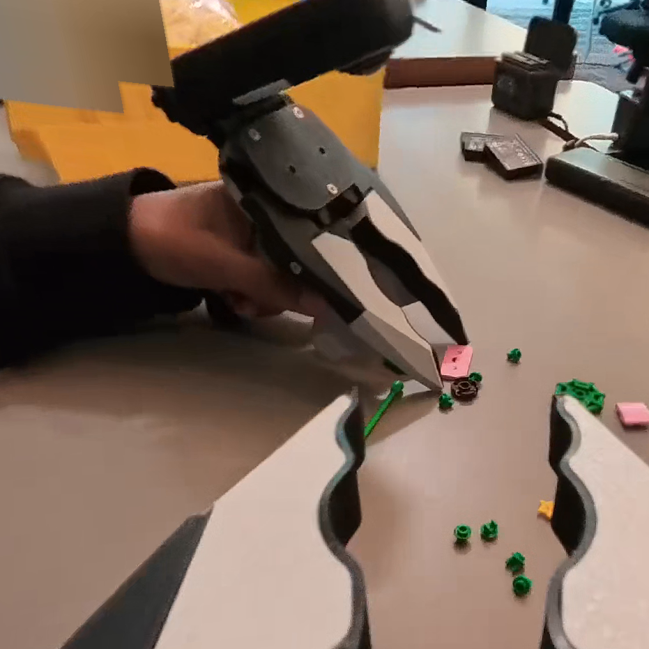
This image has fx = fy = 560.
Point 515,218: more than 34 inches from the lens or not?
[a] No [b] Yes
[a] No
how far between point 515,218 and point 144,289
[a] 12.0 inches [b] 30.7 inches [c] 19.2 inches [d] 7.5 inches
[a] 12.0 inches
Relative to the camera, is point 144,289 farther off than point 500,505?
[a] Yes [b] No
[a] Yes
